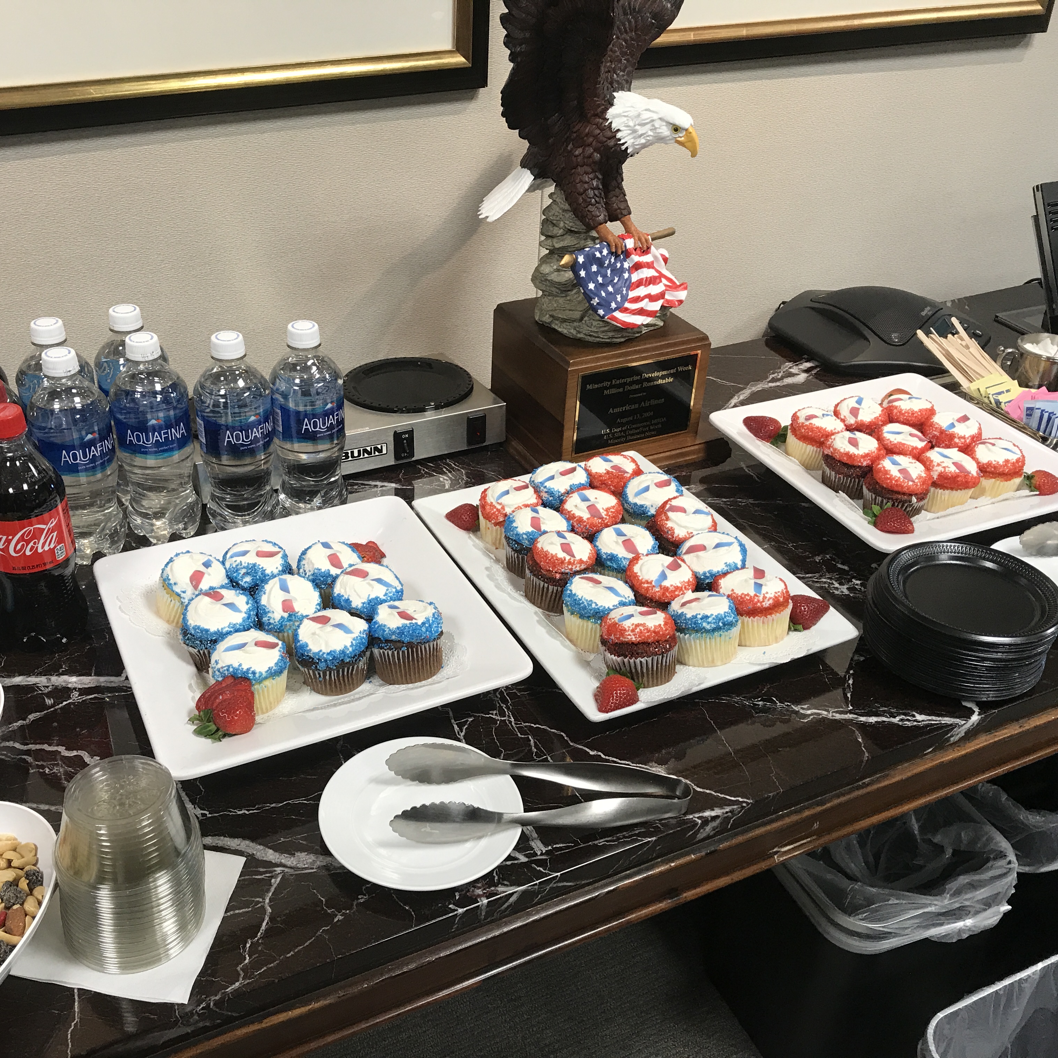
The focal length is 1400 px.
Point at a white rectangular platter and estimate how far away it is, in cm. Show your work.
Pixel: (302, 709)
Endpoints: (124, 662), (493, 615)
Span in pixels = sqrt((493 - 124)^2 + (662 - 615)^2) = 372 px
Actual span: about 31.8 cm
Distance = focal length * actual span / span in pixels = 1400 * 31.8 / 372 = 119.7 cm
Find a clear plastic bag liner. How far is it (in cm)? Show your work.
Pixel: (906, 879)
Endpoints: (796, 899), (1013, 859)
Span in pixels = sqrt((1013 - 796)^2 + (899 - 859)^2) = 221 px
Actual span: about 22.9 cm
Distance = focal length * actual span / span in pixels = 1400 * 22.9 / 221 = 145.1 cm
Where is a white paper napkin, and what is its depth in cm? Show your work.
Pixel: (141, 984)
Endpoints: (14, 975), (226, 910)
Span in pixels = sqrt((226 - 14)^2 + (975 - 910)^2) = 222 px
Actual span: about 15.7 cm
Distance = focal length * actual span / span in pixels = 1400 * 15.7 / 222 = 99.0 cm
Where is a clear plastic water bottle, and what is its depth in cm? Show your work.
Pixel: (78, 450)
Endpoints: (53, 348), (103, 552)
Span in pixels = sqrt((103 - 53)^2 + (552 - 348)^2) = 210 px
Actual span: about 19.5 cm
Distance = focal length * actual span / span in pixels = 1400 * 19.5 / 210 = 130.0 cm
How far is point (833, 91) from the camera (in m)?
1.779
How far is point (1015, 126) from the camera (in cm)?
195.6
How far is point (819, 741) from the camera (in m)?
1.169
